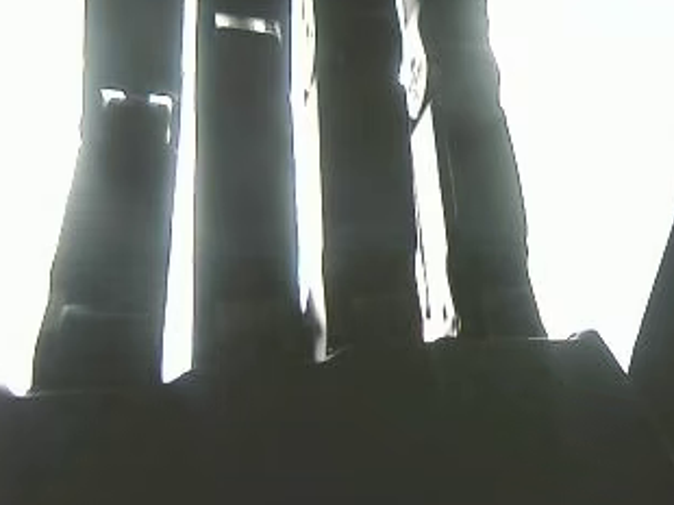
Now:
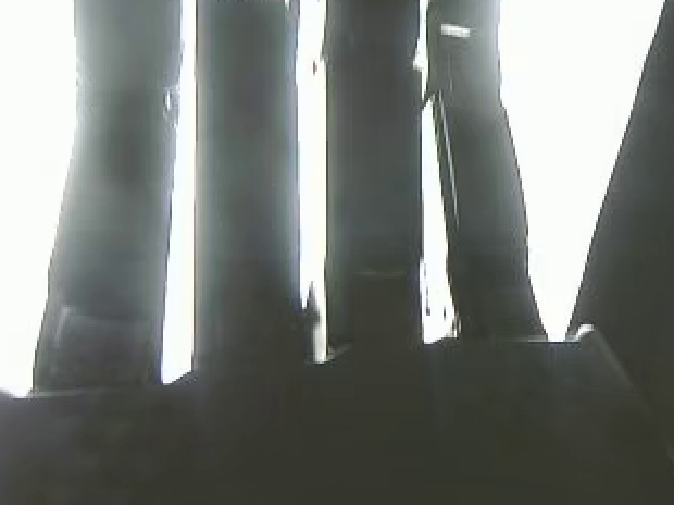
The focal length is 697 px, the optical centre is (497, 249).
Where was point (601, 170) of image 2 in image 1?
[645, 278]
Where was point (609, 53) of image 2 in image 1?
[652, 165]
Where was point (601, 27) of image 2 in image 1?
[643, 140]
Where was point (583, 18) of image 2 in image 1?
[625, 132]
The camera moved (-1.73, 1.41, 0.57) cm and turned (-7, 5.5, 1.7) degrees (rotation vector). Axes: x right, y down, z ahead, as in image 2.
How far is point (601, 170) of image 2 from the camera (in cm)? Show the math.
Same point in image 1: (645, 278)
Lens distortion: small
With the camera's turn undone = (645, 278) rotated by (7, -5.5, -1.7) degrees = (576, 189)
Parallax in x = 576 - 601 = -25 px
Pixels from centre = 576 - 497 = 79 px
Depth = (focal length · move right - pixels from centre · move ahead) / parallax = (697 · (-1.73) - 79 · 0.57) / (-25) = (-1205.81 - 45.03) / (-25) = -1250.84 / (-25) = 50.0 cm
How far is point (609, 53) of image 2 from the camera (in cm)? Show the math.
Same point in image 1: (652, 165)
Lens distortion: small
With the camera's turn undone = (652, 165) rotated by (7, -5.5, -1.7) degrees = (582, 75)
Parallax in x = 582 - 609 = -27 px
Pixels from centre = 582 - 497 = 85 px
Depth = (focal length · move right - pixels from centre · move ahead) / parallax = (697 · (-1.73) - 85 · 0.57) / (-27) = (-1205.81 - 48.45) / (-27) = -1254.26 / (-27) = 46.5 cm
